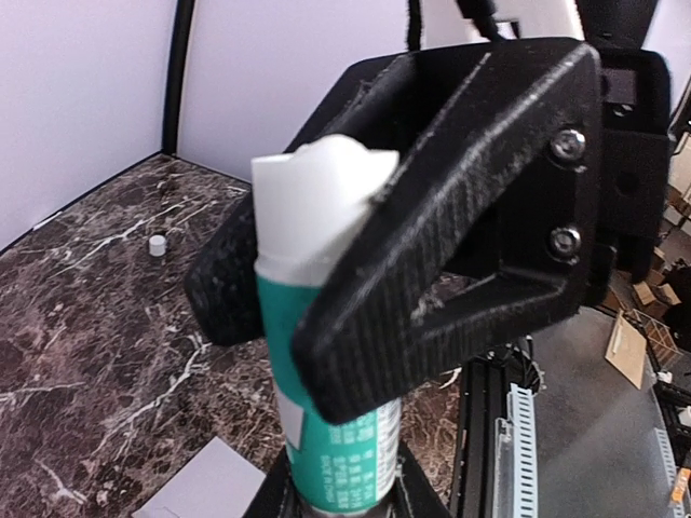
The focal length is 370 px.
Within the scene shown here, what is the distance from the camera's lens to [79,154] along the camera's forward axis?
1.800ft

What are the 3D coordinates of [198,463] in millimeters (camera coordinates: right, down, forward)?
(-135, 198, 307)

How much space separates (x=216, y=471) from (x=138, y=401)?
0.372 feet

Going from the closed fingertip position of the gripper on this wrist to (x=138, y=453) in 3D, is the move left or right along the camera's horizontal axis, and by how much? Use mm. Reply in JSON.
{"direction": "left", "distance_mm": 198}

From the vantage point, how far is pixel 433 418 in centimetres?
42.3

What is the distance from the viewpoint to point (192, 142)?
817 mm

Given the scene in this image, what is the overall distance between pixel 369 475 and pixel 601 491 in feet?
1.839

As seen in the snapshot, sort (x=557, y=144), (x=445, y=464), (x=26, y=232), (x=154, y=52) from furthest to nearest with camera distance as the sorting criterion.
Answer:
(x=154, y=52) → (x=26, y=232) → (x=445, y=464) → (x=557, y=144)

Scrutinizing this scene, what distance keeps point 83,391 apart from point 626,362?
3.067ft

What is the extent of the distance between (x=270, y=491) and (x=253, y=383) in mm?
356

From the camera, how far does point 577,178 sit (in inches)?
2.47

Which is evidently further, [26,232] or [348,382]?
[26,232]

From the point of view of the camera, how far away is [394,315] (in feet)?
0.143

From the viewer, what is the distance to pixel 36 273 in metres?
0.411

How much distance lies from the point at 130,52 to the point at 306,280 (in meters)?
0.760

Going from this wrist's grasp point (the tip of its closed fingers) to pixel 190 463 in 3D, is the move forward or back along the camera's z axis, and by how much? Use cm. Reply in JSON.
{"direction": "forward", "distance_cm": 21.2}

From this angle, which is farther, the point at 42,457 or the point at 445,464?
the point at 445,464

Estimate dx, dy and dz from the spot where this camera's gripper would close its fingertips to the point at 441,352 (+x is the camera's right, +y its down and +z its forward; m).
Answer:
(0.013, -0.040, -0.039)

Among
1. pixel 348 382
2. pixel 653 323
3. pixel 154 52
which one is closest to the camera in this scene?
pixel 348 382

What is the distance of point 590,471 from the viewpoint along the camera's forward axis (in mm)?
388

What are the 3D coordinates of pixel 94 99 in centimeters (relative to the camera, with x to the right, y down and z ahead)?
(-43.9, -29.2, 53.0)

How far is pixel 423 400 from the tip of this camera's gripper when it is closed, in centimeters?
38.5

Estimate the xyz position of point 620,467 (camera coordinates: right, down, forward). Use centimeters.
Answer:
(44.4, 32.4, 39.7)

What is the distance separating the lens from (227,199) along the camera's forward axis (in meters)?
0.678

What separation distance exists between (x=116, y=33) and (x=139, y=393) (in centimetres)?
60.1

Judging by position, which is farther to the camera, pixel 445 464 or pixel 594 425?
pixel 594 425

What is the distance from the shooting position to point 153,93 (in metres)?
0.688
